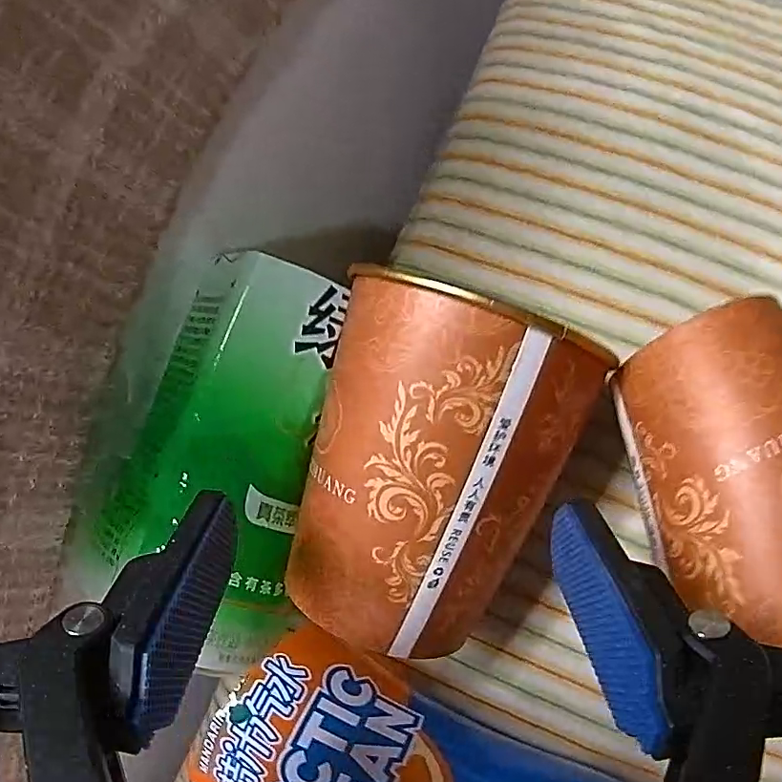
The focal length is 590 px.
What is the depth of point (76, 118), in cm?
10.7
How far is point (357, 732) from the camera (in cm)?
12.3
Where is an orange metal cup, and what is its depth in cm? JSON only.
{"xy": [460, 400], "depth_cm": 10.8}
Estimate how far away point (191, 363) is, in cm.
14.7
